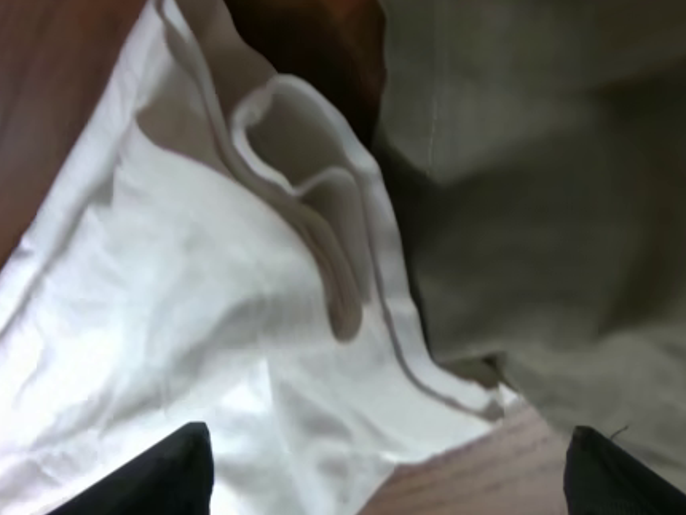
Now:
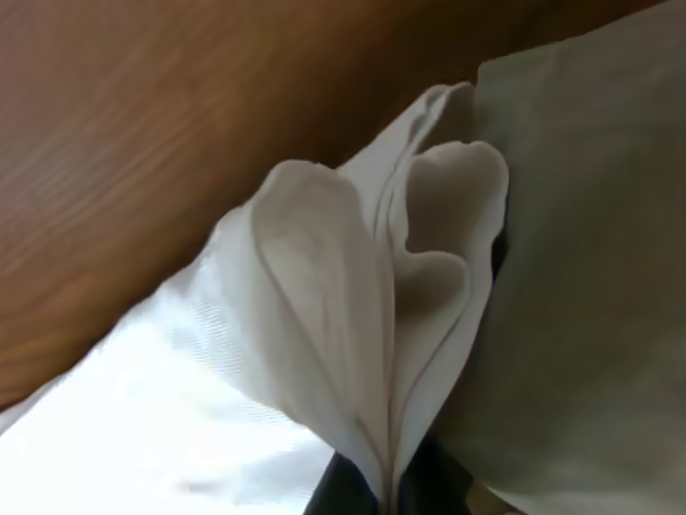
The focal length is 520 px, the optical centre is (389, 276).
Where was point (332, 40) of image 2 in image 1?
out of view
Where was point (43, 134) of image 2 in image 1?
out of view
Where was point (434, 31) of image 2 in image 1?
out of view
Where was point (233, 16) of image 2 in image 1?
out of view
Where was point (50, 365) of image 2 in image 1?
out of view
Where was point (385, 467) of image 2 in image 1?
on the gripper
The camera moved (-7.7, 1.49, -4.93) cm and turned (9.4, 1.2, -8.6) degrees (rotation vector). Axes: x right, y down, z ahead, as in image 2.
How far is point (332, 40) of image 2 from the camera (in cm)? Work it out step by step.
Match in image 1: out of view, so can't triangulate
Depth ≈ 21.7 cm
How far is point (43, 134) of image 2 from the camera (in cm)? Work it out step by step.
Match in image 1: out of view, so can't triangulate
Depth ≈ 29.1 cm
